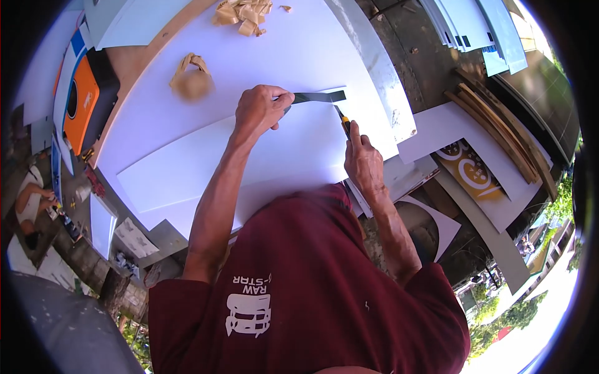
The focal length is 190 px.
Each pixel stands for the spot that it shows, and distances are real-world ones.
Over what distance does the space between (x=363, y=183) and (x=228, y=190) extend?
0.835 ft

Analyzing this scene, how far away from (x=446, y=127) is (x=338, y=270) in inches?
51.25

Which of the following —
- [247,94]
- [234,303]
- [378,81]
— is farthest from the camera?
[378,81]

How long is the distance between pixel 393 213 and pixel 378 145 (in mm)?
197

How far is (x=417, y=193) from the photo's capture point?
1.012 m

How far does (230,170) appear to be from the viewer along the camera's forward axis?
0.930ft

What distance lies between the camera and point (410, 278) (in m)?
0.300

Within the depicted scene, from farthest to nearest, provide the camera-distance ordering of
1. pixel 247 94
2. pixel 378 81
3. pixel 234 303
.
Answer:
pixel 378 81, pixel 247 94, pixel 234 303

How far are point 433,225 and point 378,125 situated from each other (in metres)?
0.771

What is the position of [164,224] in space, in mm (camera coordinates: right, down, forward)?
(-542, 132, 658)

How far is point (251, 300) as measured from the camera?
0.208m

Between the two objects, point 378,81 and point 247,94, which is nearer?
point 247,94

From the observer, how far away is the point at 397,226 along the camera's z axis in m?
0.356

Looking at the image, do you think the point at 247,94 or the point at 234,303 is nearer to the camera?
the point at 234,303

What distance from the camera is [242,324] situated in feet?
0.576

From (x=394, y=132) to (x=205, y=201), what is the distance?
0.477 m

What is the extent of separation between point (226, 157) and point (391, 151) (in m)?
0.421

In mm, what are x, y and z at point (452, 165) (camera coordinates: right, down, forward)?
(985, -173, 887)

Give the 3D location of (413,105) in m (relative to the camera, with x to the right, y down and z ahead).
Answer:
(0.802, -0.594, 1.016)

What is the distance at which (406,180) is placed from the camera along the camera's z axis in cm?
107.6

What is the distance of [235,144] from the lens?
277 mm

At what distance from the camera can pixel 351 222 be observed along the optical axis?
40.5cm
